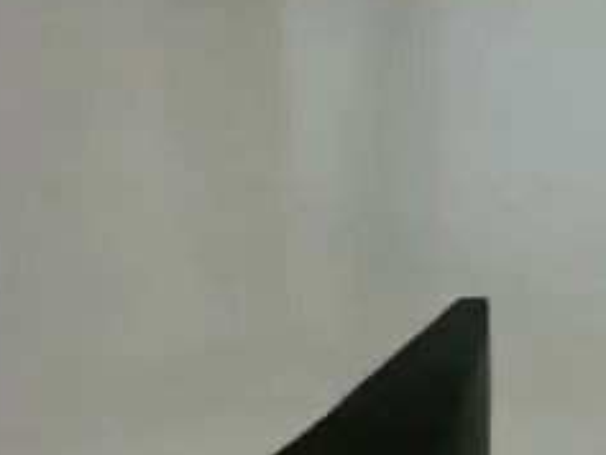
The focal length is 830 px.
depth of the point at (129, 310): 23.5 cm.
camera range to the point at (162, 290): 23.9 cm.
the point at (203, 213) observed depth: 24.2 cm.
the point at (111, 106) z-depth: 22.7 cm.
real distance the point at (111, 106) to the point at (47, 354): 6.3 cm.
